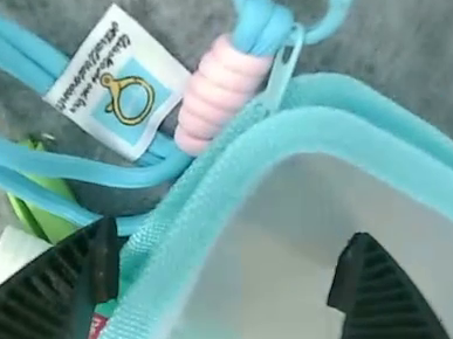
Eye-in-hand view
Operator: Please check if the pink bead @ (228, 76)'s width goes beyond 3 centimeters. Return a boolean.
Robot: False
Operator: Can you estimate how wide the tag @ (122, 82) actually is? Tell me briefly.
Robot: The tag @ (122, 82): about 2.6 centimeters.
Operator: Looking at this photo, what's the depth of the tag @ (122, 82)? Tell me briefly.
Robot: About 12.8 centimeters from the camera.
